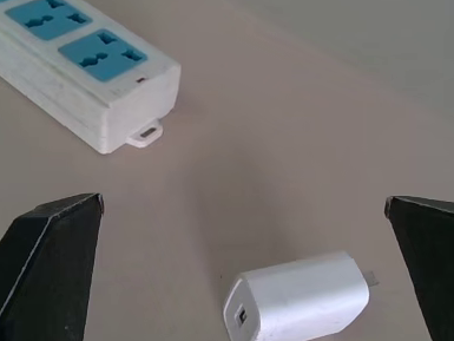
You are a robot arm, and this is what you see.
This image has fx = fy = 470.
How far into the scene is the white charger @ <295, 305>, counting from the camera? Answer: 6.9 inches or so.
The white charger @ <295, 305> — real length? Answer: around 2.4 inches
